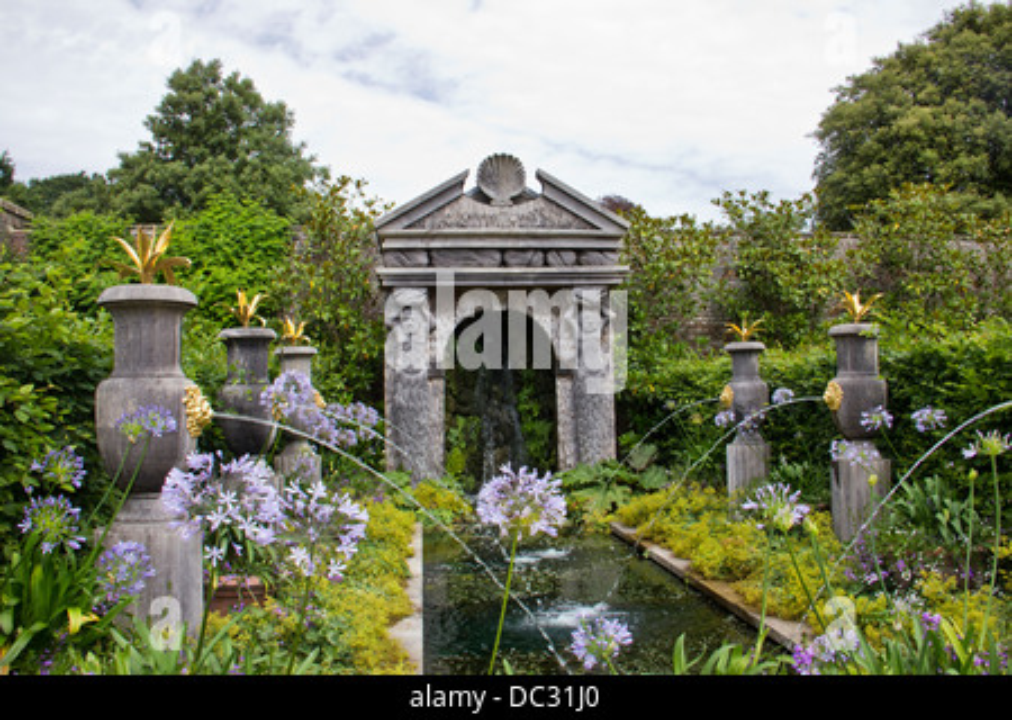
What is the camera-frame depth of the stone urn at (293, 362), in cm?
591.0
